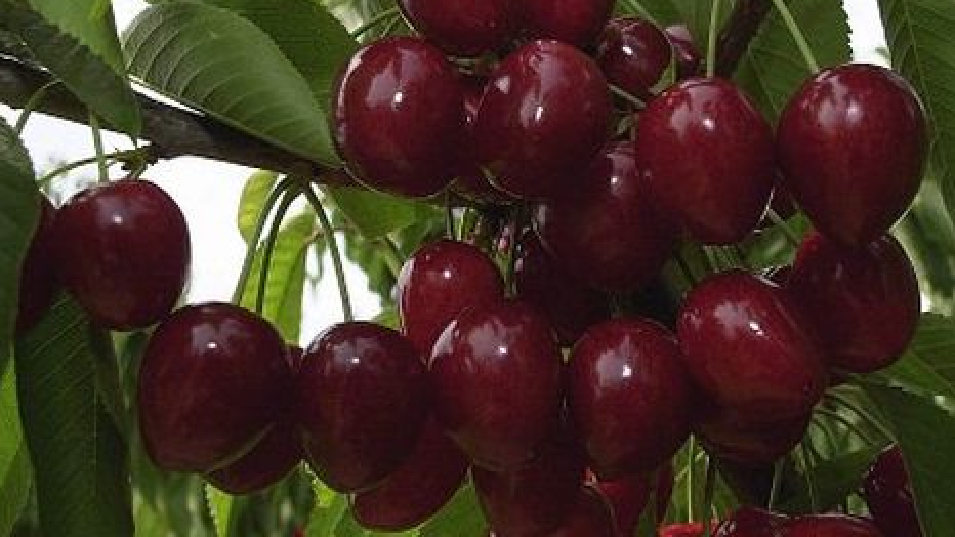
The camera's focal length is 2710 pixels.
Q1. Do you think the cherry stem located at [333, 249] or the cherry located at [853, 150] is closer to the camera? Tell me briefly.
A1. I'd say the cherry.

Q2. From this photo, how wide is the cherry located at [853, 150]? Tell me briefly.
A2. Roughly 0.021 m.

